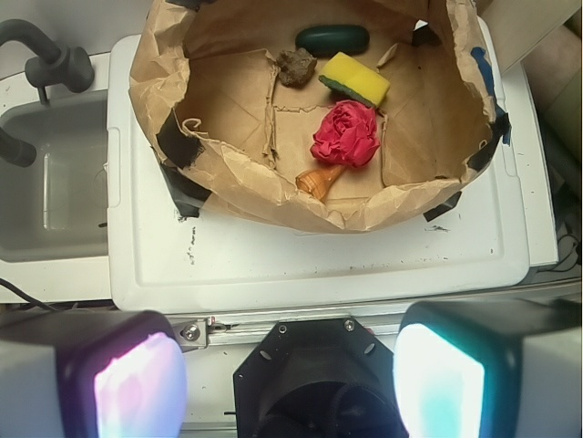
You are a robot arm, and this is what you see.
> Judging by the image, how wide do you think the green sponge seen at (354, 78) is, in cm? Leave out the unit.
3.1
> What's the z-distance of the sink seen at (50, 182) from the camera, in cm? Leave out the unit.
38.1
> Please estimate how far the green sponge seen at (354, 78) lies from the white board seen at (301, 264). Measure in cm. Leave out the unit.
17.4
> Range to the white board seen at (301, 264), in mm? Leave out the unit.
287
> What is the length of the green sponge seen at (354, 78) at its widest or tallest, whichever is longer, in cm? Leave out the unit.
6.0
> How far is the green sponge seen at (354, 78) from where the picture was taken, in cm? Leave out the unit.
26.1
